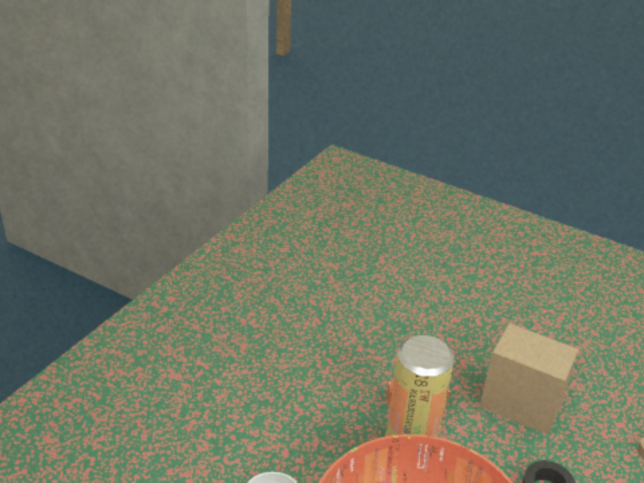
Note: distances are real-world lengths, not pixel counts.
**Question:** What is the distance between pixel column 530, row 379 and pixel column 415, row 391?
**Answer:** 14.7 cm

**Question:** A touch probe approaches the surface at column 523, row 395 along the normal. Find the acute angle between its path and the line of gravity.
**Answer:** 90 deg

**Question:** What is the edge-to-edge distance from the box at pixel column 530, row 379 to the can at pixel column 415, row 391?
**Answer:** 7.2 cm

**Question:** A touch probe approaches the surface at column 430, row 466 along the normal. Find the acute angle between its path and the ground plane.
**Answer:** 11 deg

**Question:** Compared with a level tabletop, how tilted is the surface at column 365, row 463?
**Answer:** 84 deg

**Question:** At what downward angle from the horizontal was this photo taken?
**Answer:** 36 deg

